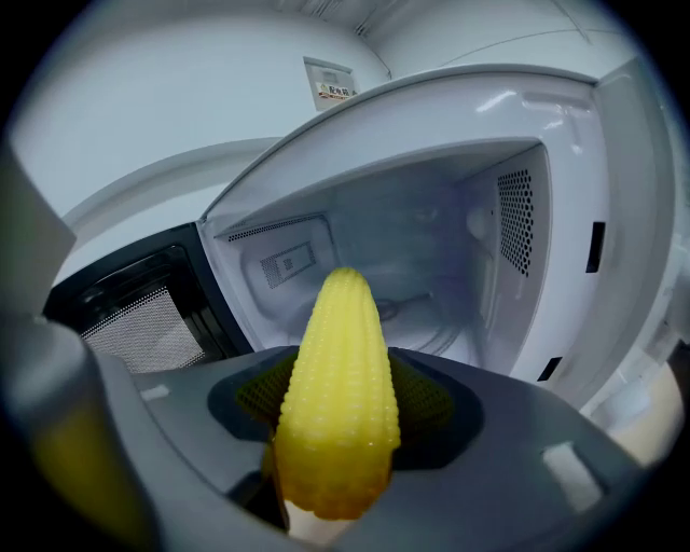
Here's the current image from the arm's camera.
Input: Give me the depth of point (349, 121). [centimetres]
Output: ~6.2 cm
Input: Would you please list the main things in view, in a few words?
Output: Corn, gripper, open microwave, wall, labelled panel
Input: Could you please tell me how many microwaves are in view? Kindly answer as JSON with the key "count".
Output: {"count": 1}
Input: Estimate the depth separation of point (210, 163) relative to the corn at (335, 400). [centimetres]
Output: ~59.0 cm
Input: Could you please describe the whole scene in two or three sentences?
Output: A gripper holds a yellow ear of corn in front of an open white microwave. The microwave's door, with its dark frame and mesh window, is swung open to the left. Behind it is a pale wall with a small panel bearing a label.
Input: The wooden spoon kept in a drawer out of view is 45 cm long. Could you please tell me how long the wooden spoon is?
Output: The wooden spoon is 45 cm long.
